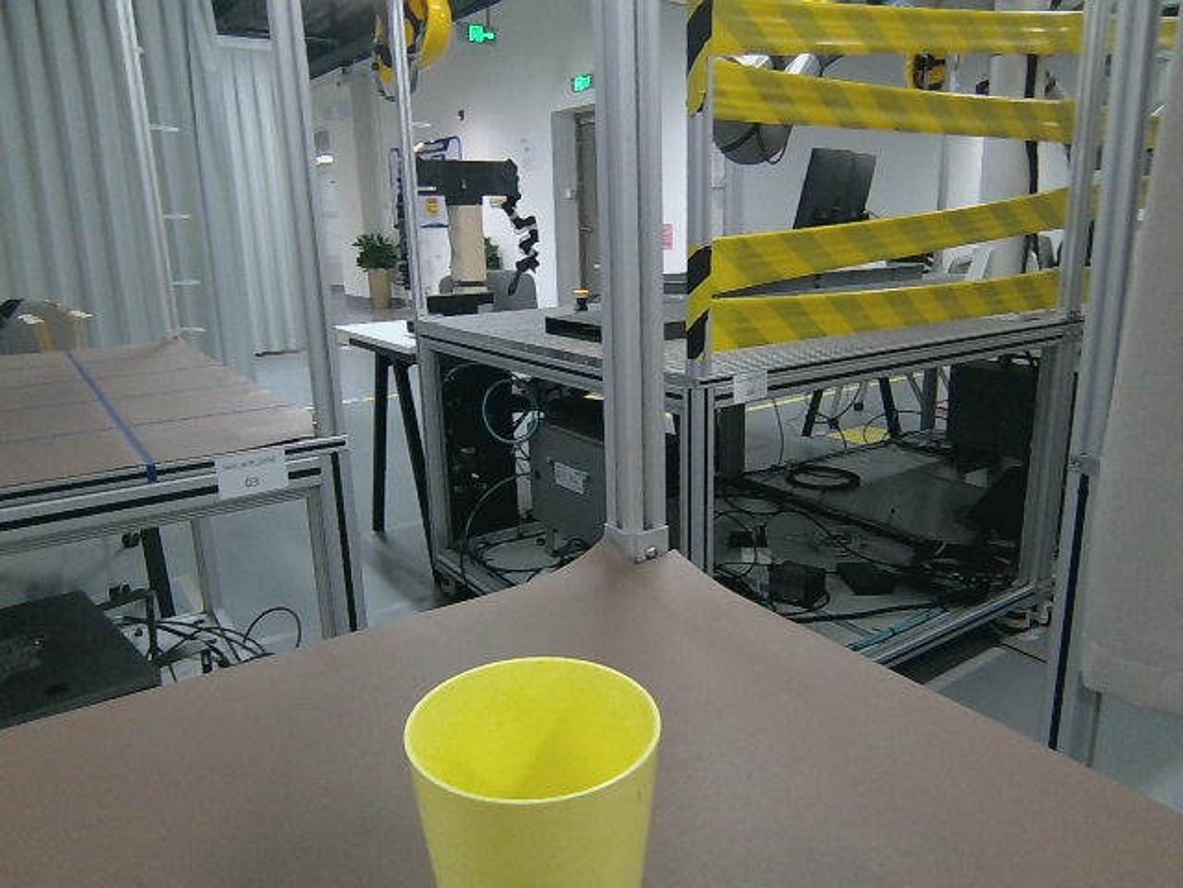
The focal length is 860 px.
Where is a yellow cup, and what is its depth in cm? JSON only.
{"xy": [531, 753], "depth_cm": 30.1}
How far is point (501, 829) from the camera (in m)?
0.231
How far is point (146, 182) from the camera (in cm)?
195.1
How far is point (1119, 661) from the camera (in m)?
0.893
